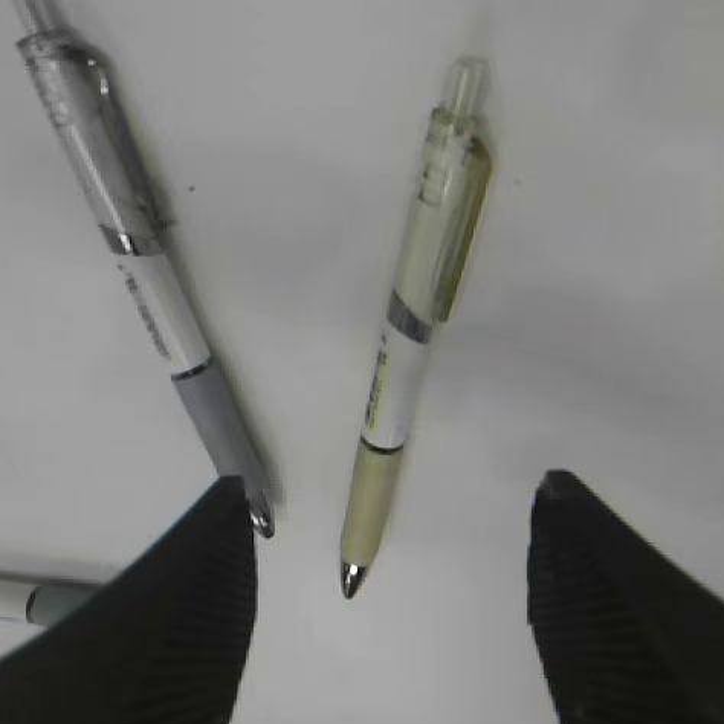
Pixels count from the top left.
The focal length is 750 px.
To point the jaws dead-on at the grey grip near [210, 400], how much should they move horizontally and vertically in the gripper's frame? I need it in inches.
Left: 1.8 in; down: 0.9 in
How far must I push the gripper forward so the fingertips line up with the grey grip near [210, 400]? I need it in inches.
~2.9 in
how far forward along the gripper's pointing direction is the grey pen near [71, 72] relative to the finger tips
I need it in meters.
~0.080 m
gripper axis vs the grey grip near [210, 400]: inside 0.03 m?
No
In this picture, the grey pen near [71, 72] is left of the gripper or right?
Left
